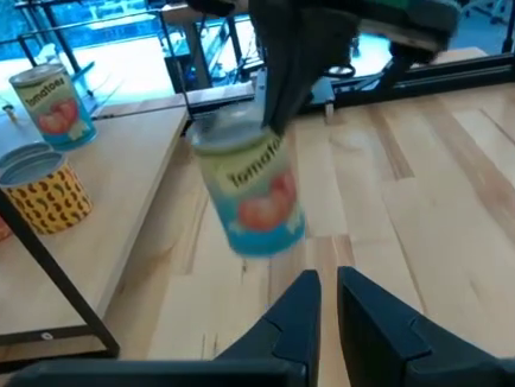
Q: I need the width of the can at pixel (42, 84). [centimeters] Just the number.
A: 6.4
